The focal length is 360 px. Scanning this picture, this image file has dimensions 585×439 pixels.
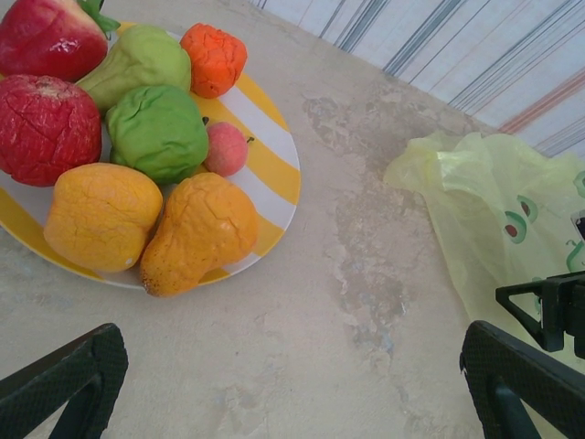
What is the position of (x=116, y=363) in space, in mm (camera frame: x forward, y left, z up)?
(94, 46, -39)

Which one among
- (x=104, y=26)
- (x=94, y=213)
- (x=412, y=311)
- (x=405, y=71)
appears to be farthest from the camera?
(x=405, y=71)

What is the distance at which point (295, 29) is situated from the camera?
0.47 metres

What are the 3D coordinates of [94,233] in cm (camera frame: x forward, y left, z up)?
(19.0, 10.4, -0.9)

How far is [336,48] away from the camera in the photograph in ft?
1.64

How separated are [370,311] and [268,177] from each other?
0.15m

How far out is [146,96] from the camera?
23.1 cm

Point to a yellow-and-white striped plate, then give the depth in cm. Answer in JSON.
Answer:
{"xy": [275, 173], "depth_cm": 33.7}

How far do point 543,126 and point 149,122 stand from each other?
26.70 inches

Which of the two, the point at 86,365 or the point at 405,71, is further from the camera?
the point at 405,71

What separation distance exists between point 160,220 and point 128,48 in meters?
0.13

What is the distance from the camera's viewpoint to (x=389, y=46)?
50.0 centimetres

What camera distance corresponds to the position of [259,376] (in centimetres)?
25.5

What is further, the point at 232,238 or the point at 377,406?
the point at 377,406

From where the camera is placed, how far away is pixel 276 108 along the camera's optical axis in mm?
367

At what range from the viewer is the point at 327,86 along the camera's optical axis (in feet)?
1.47

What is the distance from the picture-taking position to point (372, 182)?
0.41 meters

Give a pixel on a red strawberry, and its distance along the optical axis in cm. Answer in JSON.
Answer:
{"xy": [50, 37], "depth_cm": 24.1}

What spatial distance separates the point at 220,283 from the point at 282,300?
0.05 m
